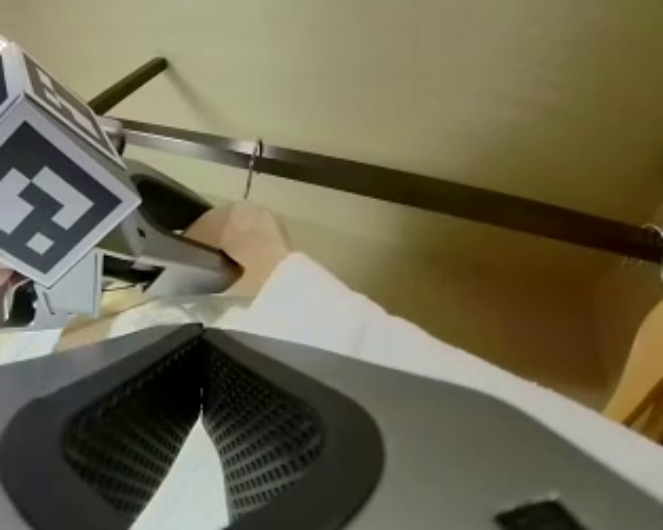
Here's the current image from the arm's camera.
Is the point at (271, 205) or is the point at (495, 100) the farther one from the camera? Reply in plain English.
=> Of the point at (271, 205) and the point at (495, 100), the one sitting further away is the point at (271, 205).
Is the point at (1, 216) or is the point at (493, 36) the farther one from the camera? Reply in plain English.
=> Of the point at (1, 216) and the point at (493, 36), the one sitting further away is the point at (493, 36).
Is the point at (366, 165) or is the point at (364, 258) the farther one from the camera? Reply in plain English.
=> Of the point at (366, 165) and the point at (364, 258), the one sitting further away is the point at (364, 258).
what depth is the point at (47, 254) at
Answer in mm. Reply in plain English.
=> In this image, the depth of the point at (47, 254) is roughly 96 mm.
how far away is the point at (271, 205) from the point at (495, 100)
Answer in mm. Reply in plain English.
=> distance from the point at (495, 100) to the point at (271, 205) is roughly 385 mm
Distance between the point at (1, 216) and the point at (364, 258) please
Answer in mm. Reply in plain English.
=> The distance separating the point at (1, 216) and the point at (364, 258) is roughly 516 mm.
